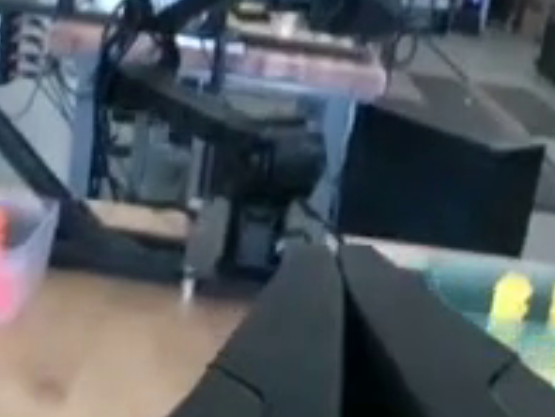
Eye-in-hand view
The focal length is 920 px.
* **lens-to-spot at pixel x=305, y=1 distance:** 70.2 centimeters
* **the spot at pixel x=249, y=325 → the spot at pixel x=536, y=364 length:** 69.2 centimeters
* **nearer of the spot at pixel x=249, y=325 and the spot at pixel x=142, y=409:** the spot at pixel x=249, y=325
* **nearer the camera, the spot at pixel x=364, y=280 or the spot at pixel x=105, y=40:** the spot at pixel x=364, y=280
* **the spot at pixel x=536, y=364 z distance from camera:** 73.5 centimeters
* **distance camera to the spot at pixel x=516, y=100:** 512.0 centimeters
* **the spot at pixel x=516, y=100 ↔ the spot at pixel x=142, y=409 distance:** 476.0 centimeters
